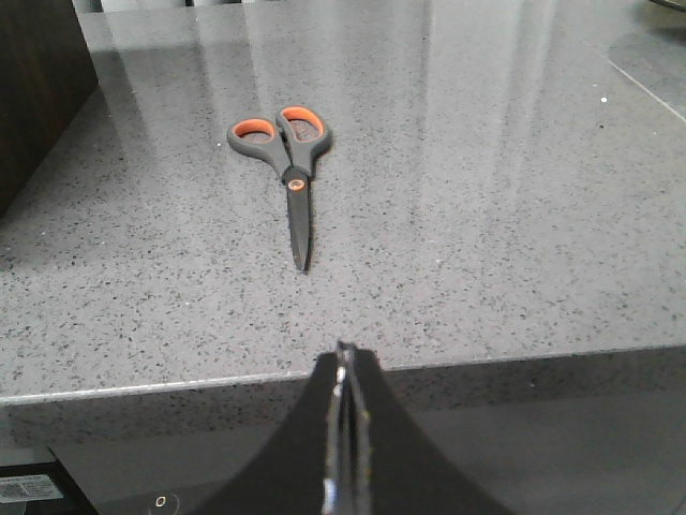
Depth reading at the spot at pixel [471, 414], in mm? Roughly 280 millimetres
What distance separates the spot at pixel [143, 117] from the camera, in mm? Roughly 474 millimetres
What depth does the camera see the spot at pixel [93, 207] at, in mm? Roughly 365 millimetres
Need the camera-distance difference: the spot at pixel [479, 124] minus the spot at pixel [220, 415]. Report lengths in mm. Roughly 178 millimetres
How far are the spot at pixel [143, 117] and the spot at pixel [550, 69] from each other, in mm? Roughly 395 millimetres
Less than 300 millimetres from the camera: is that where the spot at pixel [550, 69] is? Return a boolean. False
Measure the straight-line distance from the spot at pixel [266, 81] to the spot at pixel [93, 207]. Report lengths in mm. Roughly 238 millimetres
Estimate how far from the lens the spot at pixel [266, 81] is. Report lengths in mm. Roughly 533 millimetres
